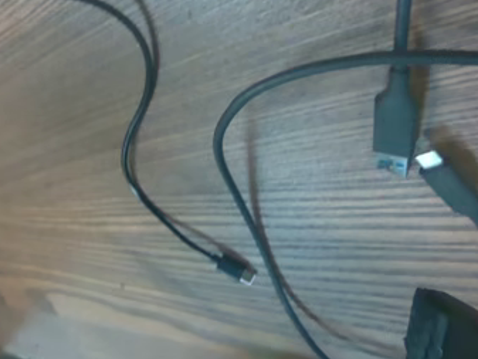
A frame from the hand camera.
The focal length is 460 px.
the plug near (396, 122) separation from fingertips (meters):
0.112
